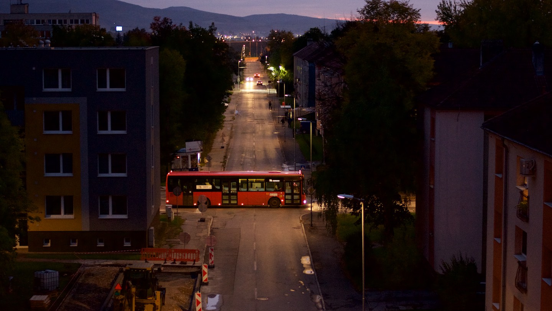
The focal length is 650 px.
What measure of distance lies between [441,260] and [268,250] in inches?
406

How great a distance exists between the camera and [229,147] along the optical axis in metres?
71.5

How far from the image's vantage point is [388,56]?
33500 mm

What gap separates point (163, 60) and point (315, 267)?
26.3m

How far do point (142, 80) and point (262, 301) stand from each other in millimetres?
13470

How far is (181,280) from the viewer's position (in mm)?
30469

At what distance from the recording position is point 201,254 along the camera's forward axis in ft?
115

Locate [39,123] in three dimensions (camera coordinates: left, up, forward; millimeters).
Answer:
(12297, 1663, 33844)

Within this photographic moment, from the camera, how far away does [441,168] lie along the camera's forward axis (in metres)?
29.7

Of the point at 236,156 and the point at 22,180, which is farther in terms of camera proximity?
the point at 236,156

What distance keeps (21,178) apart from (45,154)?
1861 mm

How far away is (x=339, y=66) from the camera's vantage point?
194 feet

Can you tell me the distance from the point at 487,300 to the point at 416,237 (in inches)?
427

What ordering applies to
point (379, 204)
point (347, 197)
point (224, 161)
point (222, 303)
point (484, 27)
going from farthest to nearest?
point (224, 161)
point (484, 27)
point (379, 204)
point (222, 303)
point (347, 197)

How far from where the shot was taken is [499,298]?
887 inches

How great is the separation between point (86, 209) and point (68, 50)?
8.27 meters

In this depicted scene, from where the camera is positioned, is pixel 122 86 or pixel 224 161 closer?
pixel 122 86

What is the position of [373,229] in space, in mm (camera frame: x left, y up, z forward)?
(-5845, -4381, 38875)

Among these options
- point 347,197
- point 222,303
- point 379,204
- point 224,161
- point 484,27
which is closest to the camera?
point 347,197

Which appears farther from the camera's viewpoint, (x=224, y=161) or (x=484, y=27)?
(x=224, y=161)

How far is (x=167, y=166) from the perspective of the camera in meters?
52.1

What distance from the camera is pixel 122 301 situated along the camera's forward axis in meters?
24.4

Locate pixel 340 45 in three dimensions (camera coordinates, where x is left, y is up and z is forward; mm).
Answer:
(-3954, 6746, 39875)
